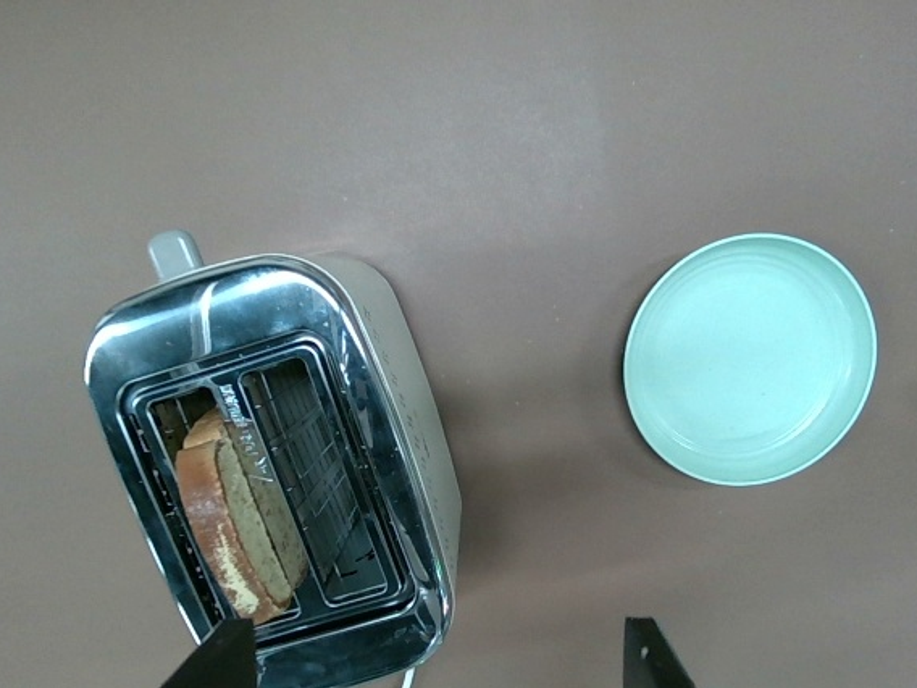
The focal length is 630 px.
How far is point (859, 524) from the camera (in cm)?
54.0
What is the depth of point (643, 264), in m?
0.49
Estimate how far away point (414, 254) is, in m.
0.49
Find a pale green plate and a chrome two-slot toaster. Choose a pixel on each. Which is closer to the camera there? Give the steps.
Pale green plate: pixel (751, 359), depth: about 50.5 cm
Chrome two-slot toaster: pixel (299, 346), depth: about 31.6 cm
Depths: 31.6 < 50.5
Closer: chrome two-slot toaster
